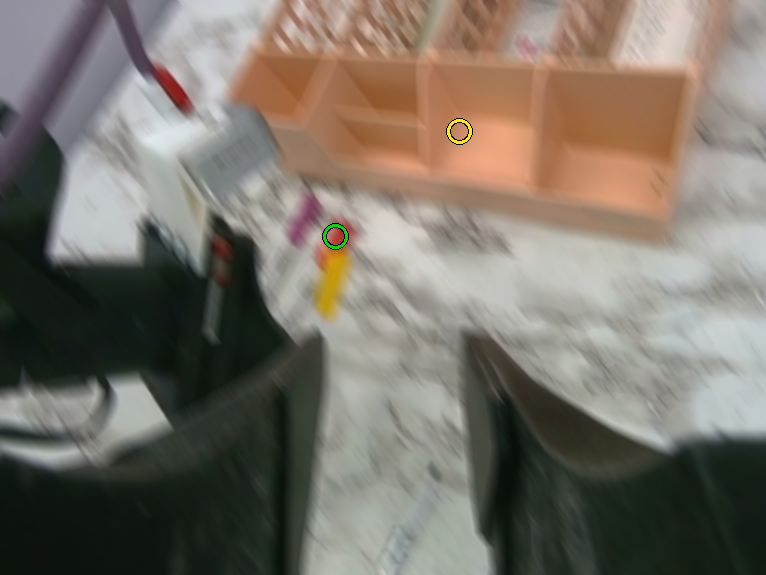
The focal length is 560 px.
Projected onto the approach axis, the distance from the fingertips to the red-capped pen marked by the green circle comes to 221 millimeters.
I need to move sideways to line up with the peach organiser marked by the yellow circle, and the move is 40 millimeters to the right.
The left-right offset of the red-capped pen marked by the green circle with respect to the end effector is 55 millimeters to the left.
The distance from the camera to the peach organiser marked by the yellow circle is 406 millimeters.
